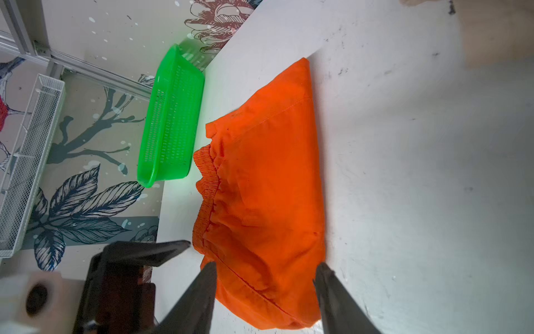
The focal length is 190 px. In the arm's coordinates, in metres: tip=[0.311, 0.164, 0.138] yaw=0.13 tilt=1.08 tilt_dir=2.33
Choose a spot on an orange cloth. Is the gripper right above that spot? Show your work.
Orange cloth: pixel (258, 231)
Where the gripper would land: (363, 252)
Gap right in the picture: about -0.139 m
Gap up in the picture: about 0.019 m
Picture right, in the arm's axes = (cos(yaw), sin(yaw)) = (cos(0.13), sin(0.13)) = (0.992, 0.130)
Picture up, in the arm's axes = (-sin(yaw), cos(yaw)) = (-0.130, 0.992)
Move = gap right * picture right + gap up * picture up = -0.139 * (0.992, 0.130) + 0.019 * (-0.130, 0.992) = (-0.140, 0.001) m
Goal = tip + move = (0.311, 0.164) + (-0.140, 0.001) = (0.171, 0.165) m
Length of the move = sqrt((-0.140)^2 + 0.001^2) = 0.140 m
Lined up (within 0.02 m)? 0.140 >= 0.02, so no
